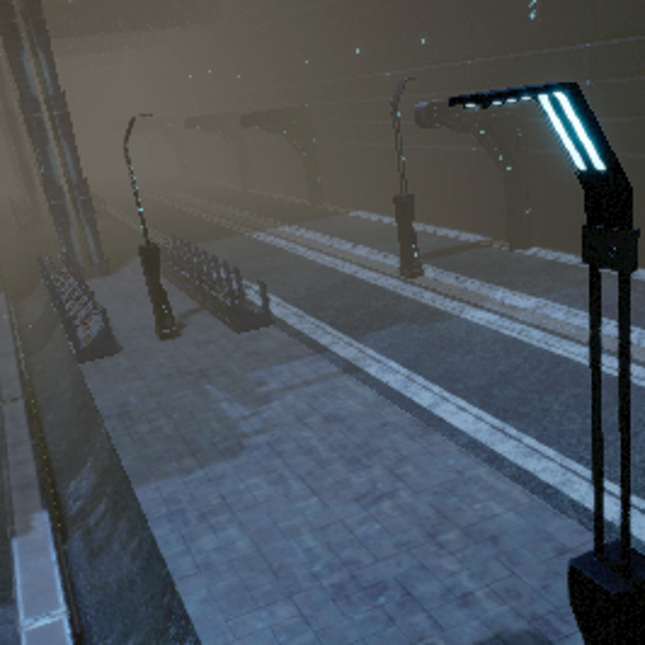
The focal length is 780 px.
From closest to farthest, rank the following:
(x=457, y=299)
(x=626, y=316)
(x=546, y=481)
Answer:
(x=626, y=316) < (x=546, y=481) < (x=457, y=299)

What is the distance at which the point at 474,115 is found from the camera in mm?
23705

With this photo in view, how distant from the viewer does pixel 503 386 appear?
1474 cm

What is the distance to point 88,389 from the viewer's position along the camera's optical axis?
61.1 feet

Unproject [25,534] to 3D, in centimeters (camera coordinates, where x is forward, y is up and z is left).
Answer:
(1279, -353, 481)

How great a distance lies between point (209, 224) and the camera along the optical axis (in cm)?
4049

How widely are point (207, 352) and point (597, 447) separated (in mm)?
15448

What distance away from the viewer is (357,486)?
11.9m

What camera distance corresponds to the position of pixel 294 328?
20.6m

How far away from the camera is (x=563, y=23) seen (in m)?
22.3

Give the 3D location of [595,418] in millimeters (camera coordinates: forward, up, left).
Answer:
(4861, -634, -1775)

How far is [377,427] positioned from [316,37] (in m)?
28.8

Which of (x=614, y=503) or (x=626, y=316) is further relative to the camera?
(x=614, y=503)

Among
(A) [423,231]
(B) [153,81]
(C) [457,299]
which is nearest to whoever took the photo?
(C) [457,299]

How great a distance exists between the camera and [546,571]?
29.7 feet

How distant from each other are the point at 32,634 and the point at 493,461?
7.00 meters

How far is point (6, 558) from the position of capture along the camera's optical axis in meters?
13.6

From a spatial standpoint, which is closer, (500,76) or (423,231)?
(500,76)

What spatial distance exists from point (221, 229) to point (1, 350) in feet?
52.4

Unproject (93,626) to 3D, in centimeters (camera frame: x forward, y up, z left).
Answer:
(1115, -446, 329)

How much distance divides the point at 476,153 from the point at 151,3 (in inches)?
1126

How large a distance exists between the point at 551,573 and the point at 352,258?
1959 centimetres

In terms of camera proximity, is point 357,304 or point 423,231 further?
point 423,231
